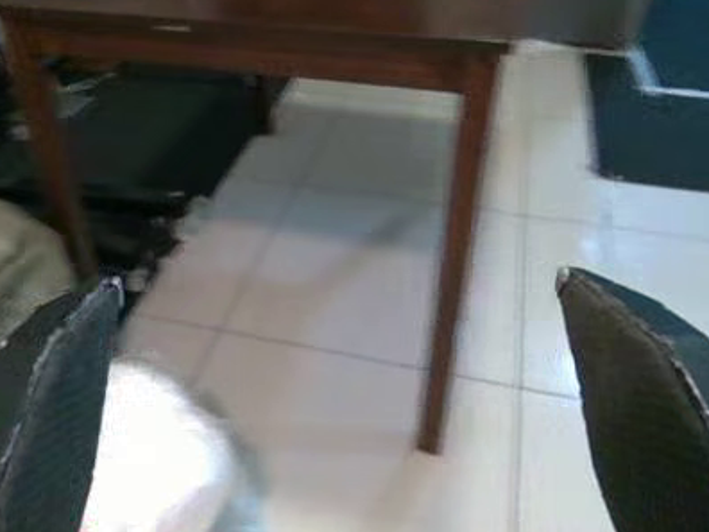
- From the camera, how far is point column 661, row 362?
- 87 mm.
- how far away is point column 466, row 124 from point column 444, row 346
- 333 mm.
- How much farther off is point column 444, row 346 than point column 187, row 527?
- 185 mm.
- Camera-to-point column 61, row 308 range?
- 93 mm.
- What distance is point column 444, row 321 from the camera at?
- 1001 mm.
- Can you estimate how far point column 704, row 353 is from point column 61, row 308?
- 76 mm.
